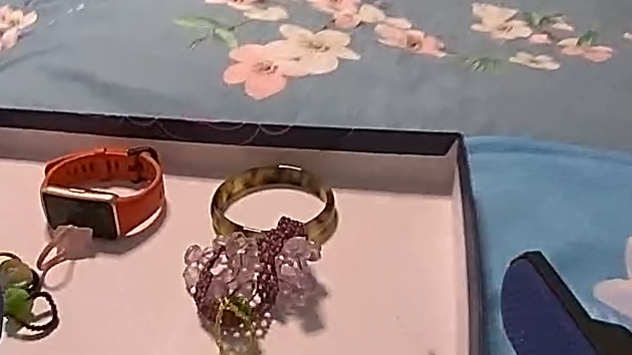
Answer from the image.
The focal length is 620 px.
- Measuring sideways from the orange watch, which edge of the frame, left or right, could a ruler reach in the shortest distance?
A: right B: left
- B
- Relative to the orange watch, is the camera's pointing error a rightward one?
A: no B: yes
- B
